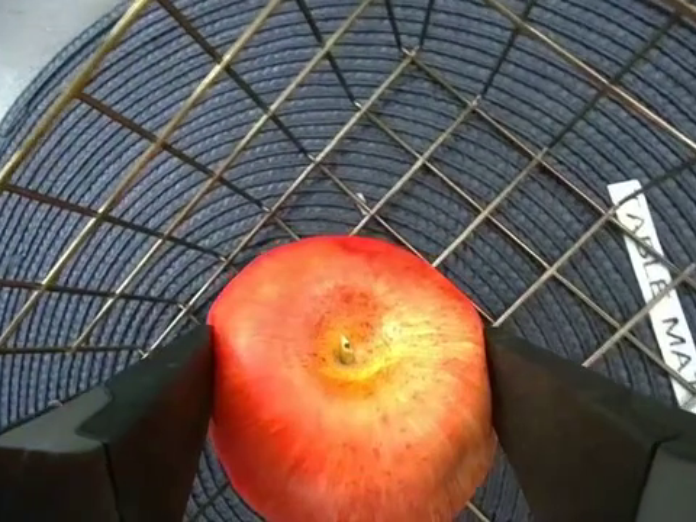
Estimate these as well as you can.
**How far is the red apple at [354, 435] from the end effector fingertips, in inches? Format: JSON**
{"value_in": 1.0}

